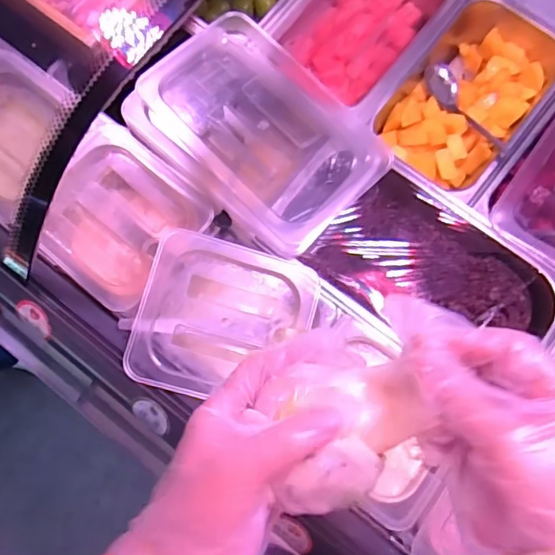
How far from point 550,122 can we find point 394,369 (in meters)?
0.469

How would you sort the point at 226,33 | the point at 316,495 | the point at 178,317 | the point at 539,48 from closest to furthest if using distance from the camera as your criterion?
the point at 316,495 < the point at 178,317 < the point at 226,33 < the point at 539,48

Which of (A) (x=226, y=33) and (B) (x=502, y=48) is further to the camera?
(B) (x=502, y=48)

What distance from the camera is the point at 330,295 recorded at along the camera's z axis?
55.6cm

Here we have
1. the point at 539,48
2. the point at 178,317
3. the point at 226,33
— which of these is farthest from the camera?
the point at 539,48

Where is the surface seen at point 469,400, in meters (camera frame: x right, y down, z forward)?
(0.096, 0.062, 0.260)

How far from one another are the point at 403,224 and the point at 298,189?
141mm

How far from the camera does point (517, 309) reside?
0.583m

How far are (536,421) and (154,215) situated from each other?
510 mm

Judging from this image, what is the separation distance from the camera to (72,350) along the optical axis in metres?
0.540

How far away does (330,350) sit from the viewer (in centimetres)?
33.2

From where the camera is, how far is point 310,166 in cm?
59.9

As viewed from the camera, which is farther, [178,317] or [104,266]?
[104,266]

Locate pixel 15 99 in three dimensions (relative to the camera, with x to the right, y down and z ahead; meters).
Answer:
(-0.322, -0.219, 0.642)

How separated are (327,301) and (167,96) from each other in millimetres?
293

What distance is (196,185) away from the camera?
579 mm

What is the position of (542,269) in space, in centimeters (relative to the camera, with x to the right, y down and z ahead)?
(28.5, -0.9, 56.8)

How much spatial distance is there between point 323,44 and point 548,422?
58.4 centimetres

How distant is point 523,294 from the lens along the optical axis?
58.0 centimetres

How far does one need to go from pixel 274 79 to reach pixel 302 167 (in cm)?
10.2

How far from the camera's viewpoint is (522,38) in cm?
67.0

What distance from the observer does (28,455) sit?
1.315 m

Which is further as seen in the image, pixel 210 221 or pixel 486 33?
pixel 486 33
